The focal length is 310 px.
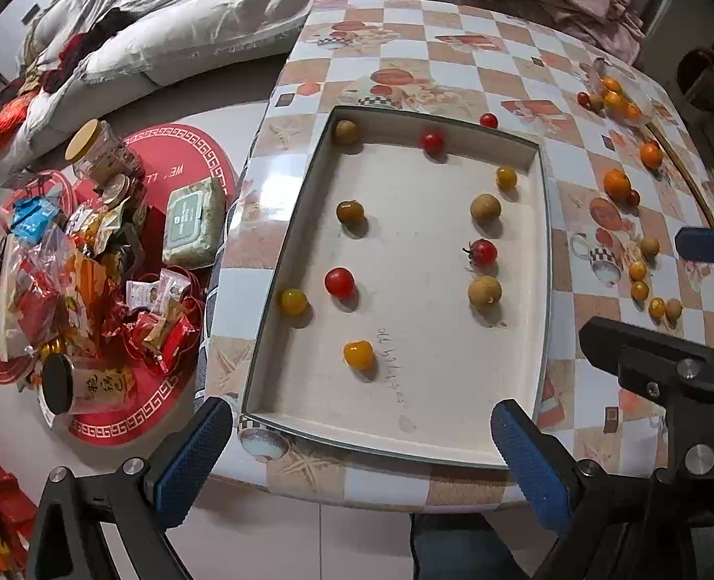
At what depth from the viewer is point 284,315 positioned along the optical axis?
247 millimetres

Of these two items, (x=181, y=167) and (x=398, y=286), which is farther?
(x=181, y=167)

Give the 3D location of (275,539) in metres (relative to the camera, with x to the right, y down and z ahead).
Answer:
(-0.237, 0.702, 0.653)

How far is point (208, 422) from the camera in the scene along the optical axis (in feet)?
0.289

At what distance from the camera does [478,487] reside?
19.8 cm

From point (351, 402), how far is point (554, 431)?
0.584ft

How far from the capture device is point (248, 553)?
2.094 ft

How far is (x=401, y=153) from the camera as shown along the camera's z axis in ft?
0.934

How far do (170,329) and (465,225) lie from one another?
0.424 m

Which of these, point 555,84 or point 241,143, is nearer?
point 555,84

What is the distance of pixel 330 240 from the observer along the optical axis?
26.2 centimetres

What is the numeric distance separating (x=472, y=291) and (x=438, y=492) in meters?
0.160

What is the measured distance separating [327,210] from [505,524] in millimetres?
922

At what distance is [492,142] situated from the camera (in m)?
0.264

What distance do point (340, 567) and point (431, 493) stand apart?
75.6cm

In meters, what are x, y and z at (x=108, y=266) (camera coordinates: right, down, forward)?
(-0.440, -0.051, 0.424)

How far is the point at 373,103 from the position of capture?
1.018 ft

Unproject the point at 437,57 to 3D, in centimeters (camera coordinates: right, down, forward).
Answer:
(10.9, -32.4, 33.2)

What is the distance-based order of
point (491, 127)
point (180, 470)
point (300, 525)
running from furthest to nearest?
point (300, 525) > point (491, 127) > point (180, 470)

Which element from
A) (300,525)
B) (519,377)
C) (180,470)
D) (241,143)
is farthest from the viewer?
(241,143)

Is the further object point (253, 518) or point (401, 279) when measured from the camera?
point (253, 518)

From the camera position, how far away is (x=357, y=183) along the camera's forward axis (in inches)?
10.92

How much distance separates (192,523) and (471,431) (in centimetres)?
97.9
